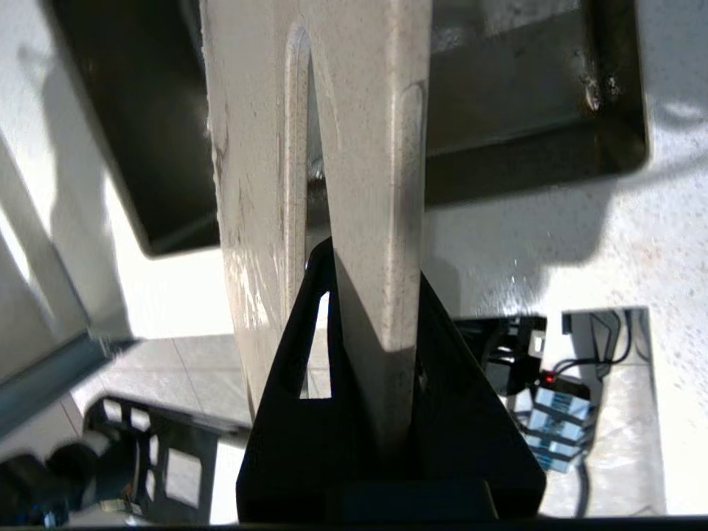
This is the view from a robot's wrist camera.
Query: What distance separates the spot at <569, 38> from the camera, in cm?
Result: It's roughly 48.9 centimetres from the lens.
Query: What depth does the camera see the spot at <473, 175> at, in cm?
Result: The depth is 45.5 centimetres.
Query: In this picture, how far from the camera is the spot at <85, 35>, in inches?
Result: Close to 19.8 inches.
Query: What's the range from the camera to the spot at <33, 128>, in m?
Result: 0.543 metres.
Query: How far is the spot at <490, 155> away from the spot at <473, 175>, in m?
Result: 0.058 metres or so.
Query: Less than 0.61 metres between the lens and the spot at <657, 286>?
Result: Yes.
